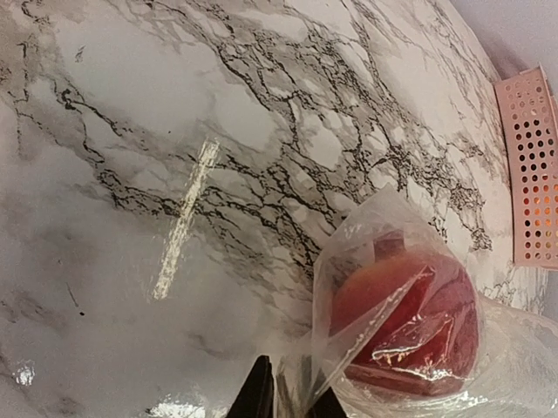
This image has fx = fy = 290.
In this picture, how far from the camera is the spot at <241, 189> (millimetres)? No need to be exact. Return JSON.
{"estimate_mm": 120}

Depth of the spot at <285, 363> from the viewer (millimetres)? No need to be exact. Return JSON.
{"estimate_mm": 126}

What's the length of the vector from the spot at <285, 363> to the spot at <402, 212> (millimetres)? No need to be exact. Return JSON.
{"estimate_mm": 110}

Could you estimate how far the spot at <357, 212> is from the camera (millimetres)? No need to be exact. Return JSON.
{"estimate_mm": 154}

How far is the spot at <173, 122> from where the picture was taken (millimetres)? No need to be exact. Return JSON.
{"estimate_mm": 106}

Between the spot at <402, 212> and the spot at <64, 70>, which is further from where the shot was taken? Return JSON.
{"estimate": "spot at <402, 212>"}

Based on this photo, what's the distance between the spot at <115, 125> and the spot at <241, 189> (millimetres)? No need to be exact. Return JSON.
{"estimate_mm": 57}

